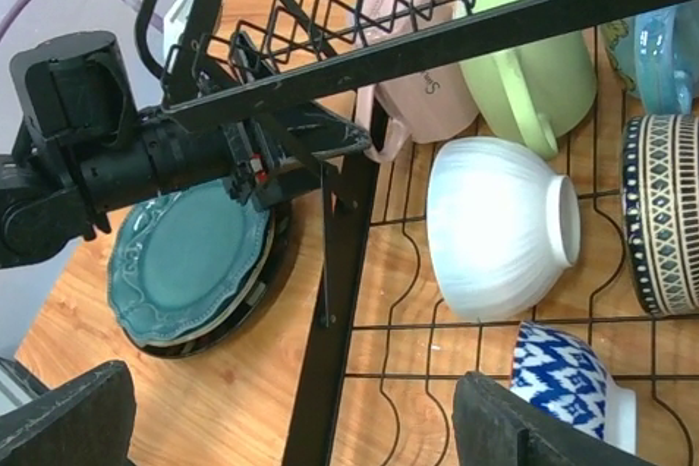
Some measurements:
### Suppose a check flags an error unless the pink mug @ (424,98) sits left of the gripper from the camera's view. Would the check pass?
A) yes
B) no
B

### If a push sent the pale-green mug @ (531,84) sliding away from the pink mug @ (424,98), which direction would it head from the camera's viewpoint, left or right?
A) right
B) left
A

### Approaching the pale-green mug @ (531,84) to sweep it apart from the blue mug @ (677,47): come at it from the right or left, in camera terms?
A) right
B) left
A

